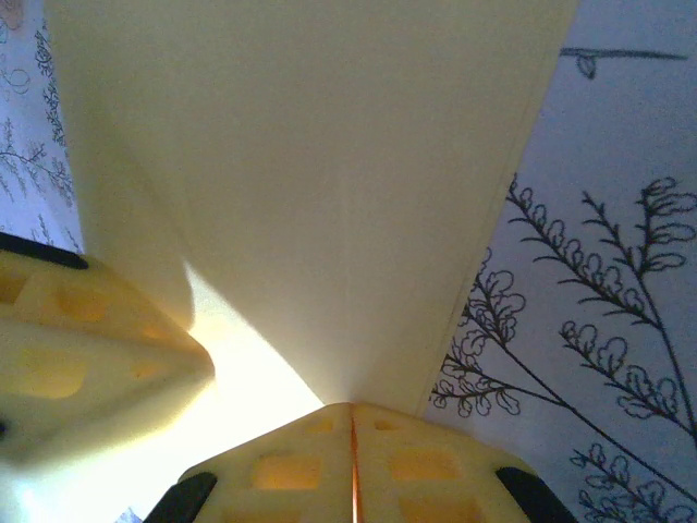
the camera and the sheet seen at (327, 163) less than 10 cm apart?
=> Yep
the camera and pixel (445, 459) less than 20 cm apart?
=> Yep
the camera and pixel (345, 296) less than 10 cm apart?
=> Yep
the camera and pixel (398, 434) less than 10 cm apart?
=> Yep
the camera and pixel (553, 342) less than 9.6 cm apart?
=> Yep
the camera and pixel (376, 38) less than 2.6 cm apart?
=> Nope
How far apart are the sheet seen at (327, 163) and pixel (553, 342) in real space, point to point?
=> 4.7 cm
